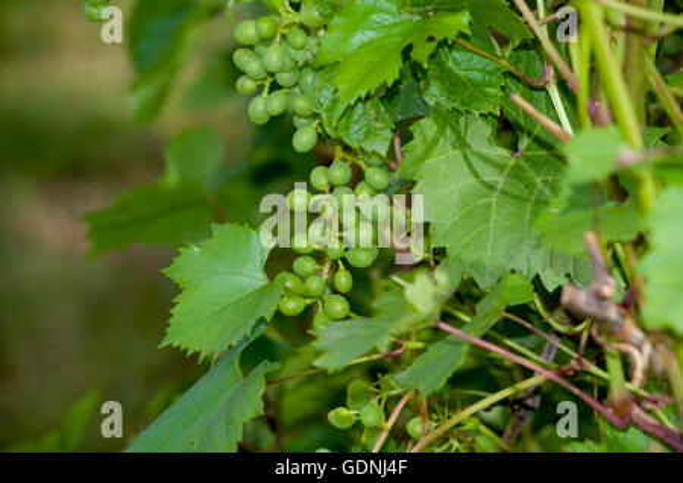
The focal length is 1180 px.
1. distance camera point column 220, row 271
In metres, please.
0.666
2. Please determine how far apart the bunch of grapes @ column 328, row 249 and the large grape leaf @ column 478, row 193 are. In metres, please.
0.087
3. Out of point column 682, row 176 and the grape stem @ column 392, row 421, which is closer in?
point column 682, row 176
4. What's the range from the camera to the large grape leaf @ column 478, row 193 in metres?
0.641
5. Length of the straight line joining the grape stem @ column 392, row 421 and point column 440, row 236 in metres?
0.101
